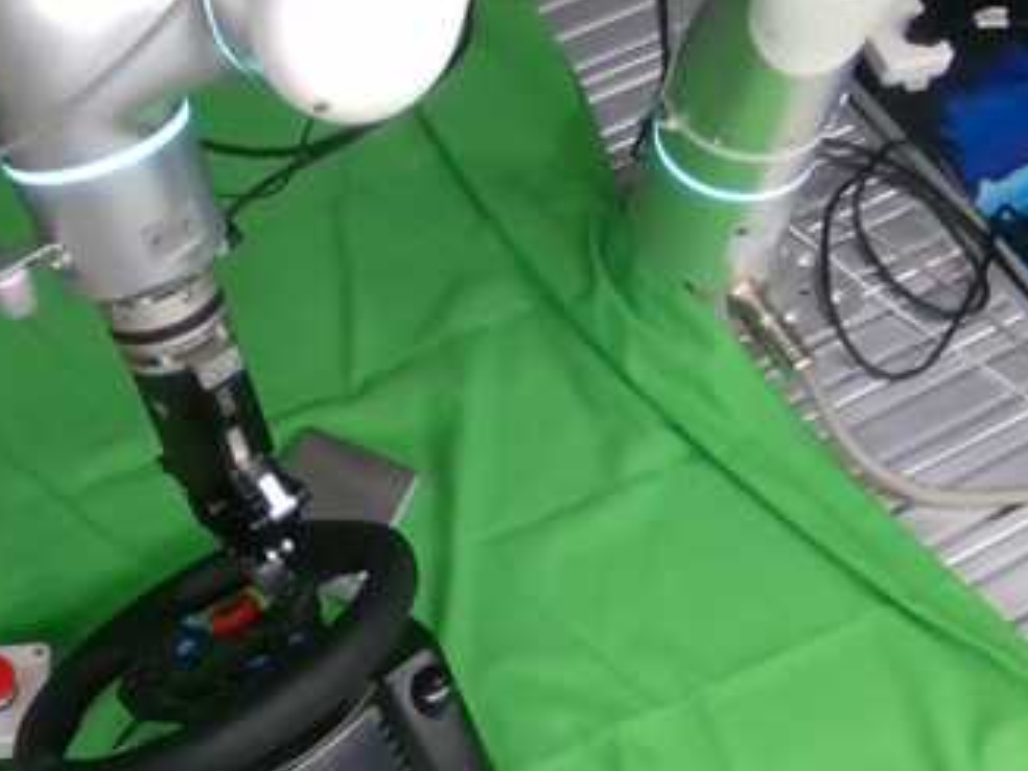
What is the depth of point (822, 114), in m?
1.017
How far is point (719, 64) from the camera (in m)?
0.985
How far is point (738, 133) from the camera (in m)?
1.019
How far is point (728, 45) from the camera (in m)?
0.969
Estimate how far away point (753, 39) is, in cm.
94.6
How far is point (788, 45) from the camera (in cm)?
93.9
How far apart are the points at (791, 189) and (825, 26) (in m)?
0.175
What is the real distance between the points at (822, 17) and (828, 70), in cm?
6.1
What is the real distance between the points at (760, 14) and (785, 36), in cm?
2.4
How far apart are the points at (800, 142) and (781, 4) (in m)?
0.148
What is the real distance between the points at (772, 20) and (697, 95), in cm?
10.4
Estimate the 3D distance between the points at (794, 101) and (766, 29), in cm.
7.5
